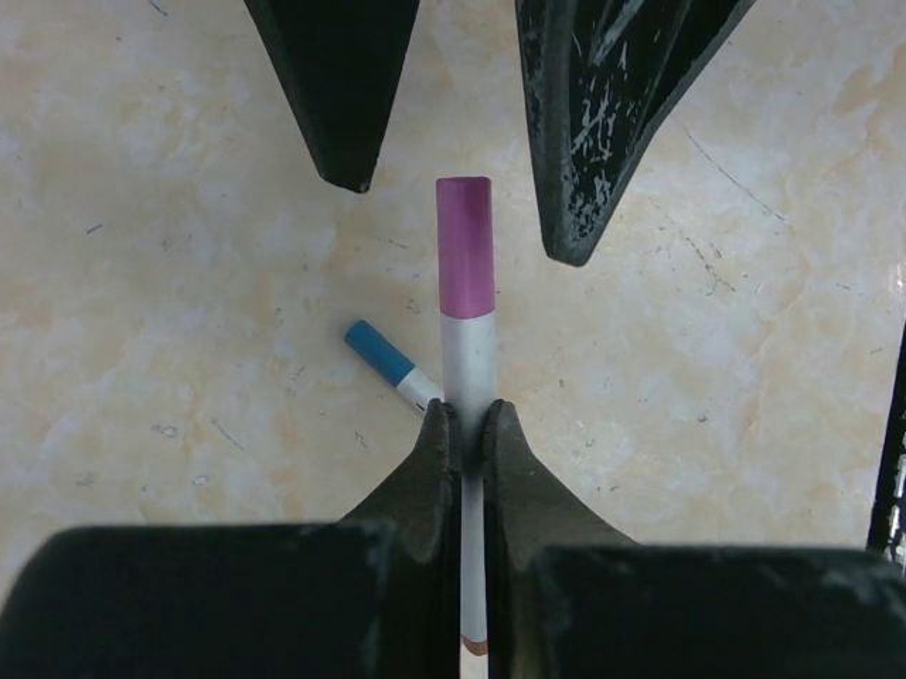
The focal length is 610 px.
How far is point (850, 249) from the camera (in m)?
0.277
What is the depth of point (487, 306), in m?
0.136
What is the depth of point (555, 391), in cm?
26.6
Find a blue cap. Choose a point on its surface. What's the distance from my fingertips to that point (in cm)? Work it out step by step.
Where the fingertips would meet: pixel (477, 419), depth ~ 14.9 cm
Blue cap: pixel (364, 340), depth ~ 25.4 cm
Ahead = object depth - fingertip depth = 25.4 - 14.9 = 10.5 cm
Right of the fingertips ~ -4.7 cm
Down from the fingertips ~ -1.9 cm
Total distance = sqrt(ahead**2 + right**2 + down**2) = sqrt(10.5**2 + (-4.7)**2 + (-1.9)**2) = 11.7 cm
